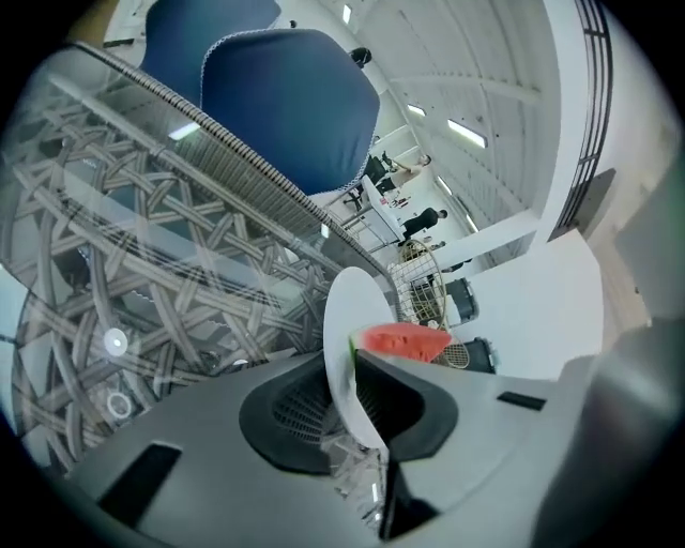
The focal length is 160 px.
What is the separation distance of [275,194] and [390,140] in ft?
21.19

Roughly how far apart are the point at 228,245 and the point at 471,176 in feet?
15.52

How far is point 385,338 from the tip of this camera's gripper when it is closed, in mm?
23

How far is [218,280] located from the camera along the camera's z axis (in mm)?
76

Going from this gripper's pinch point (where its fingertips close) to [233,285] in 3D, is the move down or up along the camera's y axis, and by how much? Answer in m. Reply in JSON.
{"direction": "up", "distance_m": 0.045}

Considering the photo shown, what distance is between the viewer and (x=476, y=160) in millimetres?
2383

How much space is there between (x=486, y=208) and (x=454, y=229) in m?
1.32

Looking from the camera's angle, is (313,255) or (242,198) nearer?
(242,198)

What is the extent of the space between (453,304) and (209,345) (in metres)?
1.34

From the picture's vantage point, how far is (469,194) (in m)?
3.50

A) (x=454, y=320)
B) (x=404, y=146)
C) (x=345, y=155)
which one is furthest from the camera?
(x=404, y=146)

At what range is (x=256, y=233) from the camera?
4.24 inches

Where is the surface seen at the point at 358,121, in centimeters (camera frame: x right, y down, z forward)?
(2.9, -35.6, 30.3)

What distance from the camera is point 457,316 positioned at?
102.8cm

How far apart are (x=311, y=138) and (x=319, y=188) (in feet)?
0.43

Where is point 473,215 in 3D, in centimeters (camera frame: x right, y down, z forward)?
(371.9, -160.6, 385.7)

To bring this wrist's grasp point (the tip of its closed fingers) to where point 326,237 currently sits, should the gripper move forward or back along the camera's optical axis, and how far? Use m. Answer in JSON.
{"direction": "forward", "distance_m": 0.067}

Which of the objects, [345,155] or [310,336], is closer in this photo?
[310,336]

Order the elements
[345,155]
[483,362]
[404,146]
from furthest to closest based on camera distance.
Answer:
[404,146] → [483,362] → [345,155]

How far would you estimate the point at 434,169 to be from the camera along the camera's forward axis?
15.465ft

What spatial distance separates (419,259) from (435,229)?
3160mm

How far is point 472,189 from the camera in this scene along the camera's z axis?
322.8 cm

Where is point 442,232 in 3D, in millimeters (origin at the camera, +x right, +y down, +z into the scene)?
(2951, -1160, 4445)

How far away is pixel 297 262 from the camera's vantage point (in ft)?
0.43

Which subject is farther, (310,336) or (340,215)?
(340,215)

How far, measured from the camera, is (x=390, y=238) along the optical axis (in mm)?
1775

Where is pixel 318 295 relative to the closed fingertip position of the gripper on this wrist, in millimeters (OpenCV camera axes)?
(-31, -32, 26)
